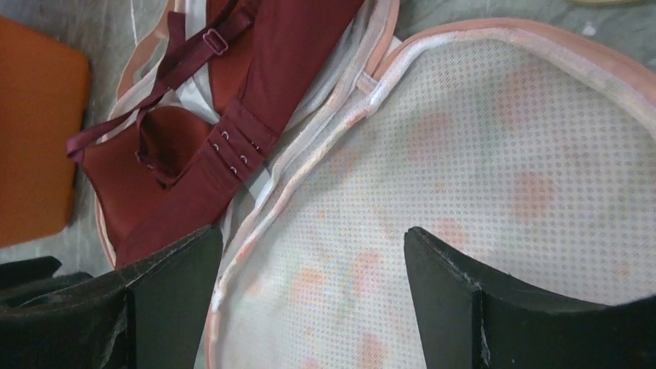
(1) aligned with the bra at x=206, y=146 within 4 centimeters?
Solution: No.
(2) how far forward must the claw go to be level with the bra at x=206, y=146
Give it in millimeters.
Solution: 87 millimeters.
